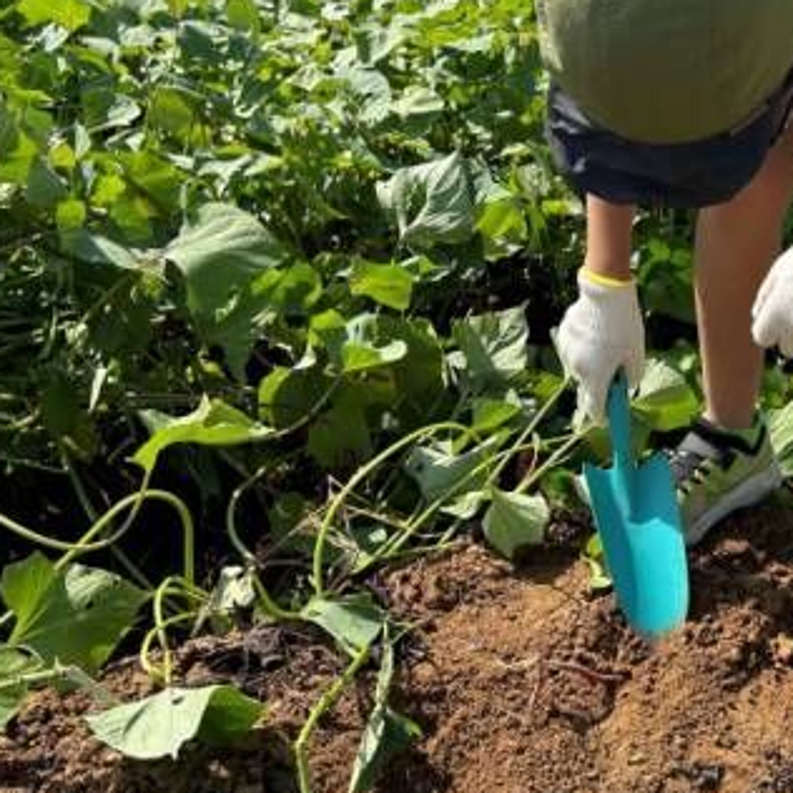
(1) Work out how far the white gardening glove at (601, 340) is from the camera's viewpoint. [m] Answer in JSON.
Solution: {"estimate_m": 1.530}
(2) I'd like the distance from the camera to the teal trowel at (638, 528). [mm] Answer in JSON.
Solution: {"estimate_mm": 1506}
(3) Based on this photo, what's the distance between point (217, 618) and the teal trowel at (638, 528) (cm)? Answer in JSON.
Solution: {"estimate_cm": 30.2}
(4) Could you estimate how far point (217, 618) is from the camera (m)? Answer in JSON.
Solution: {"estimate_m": 1.464}
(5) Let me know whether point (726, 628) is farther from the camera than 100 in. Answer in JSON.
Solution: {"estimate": false}
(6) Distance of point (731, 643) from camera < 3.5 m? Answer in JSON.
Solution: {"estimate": true}
